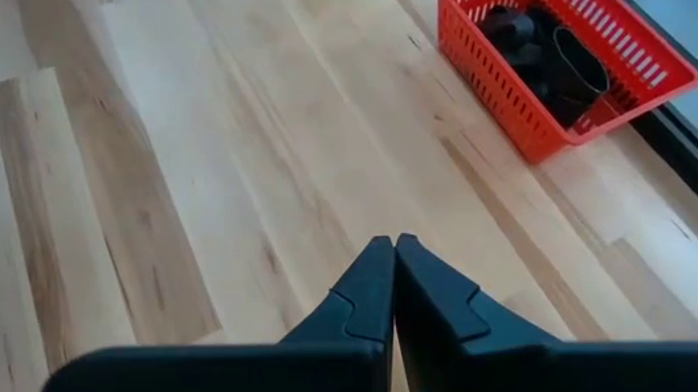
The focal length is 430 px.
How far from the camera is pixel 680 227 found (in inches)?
11.11

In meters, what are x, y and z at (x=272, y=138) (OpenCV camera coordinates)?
(-0.053, -0.040, 0.296)

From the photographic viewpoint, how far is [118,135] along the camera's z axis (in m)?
0.291

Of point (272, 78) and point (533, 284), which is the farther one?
point (272, 78)

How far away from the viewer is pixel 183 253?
260 mm

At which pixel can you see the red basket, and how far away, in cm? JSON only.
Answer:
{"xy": [564, 49], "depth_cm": 29.3}

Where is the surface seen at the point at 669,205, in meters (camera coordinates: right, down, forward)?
(0.219, 0.007, 0.288)

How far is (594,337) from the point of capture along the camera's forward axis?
0.251 meters

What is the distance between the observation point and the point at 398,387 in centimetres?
23.6

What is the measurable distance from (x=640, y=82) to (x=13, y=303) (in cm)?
42.0

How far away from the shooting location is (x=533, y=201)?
285 millimetres

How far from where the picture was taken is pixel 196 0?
34.6 cm

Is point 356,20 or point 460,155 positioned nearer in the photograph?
point 460,155

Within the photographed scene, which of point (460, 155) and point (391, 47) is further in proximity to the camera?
point (391, 47)

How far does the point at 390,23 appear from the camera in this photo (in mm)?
345

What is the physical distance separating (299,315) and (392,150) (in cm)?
12.5

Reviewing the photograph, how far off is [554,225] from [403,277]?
0.231m

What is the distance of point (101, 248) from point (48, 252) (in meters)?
0.030
